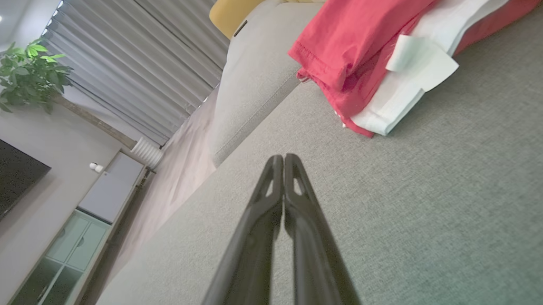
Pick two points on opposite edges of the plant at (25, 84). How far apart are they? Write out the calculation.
Actual size ≈ 77.5 cm
Edges: (5, 111), (49, 53)
Apparent size = √((49 - 5)² + (111 - 53)²) = 73 px
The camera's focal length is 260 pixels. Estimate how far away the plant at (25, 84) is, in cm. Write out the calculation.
Depth = focal length · actual size / apparent size = 260 · 77.5 / 73 = 276.0 cm
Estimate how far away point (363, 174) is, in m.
0.198
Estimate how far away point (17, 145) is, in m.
2.431
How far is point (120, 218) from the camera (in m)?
2.374
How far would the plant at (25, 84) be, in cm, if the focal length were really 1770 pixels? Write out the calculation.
Depth = focal length · actual size / apparent size = 1770 · 77.5 / 73 = 1879.1 cm
